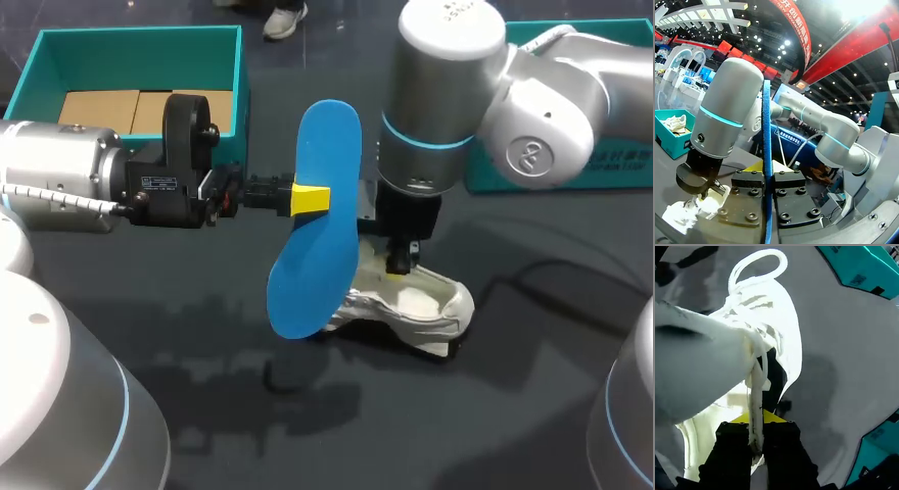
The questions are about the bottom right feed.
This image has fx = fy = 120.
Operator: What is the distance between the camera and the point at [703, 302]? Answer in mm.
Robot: 202 mm
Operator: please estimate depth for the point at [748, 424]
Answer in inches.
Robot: 3.3 in
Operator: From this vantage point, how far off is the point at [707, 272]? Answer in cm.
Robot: 20.4 cm
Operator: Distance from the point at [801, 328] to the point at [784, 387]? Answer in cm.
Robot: 11.2 cm
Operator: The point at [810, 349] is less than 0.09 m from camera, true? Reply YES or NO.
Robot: NO
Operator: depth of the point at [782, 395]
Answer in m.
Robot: 0.213 m
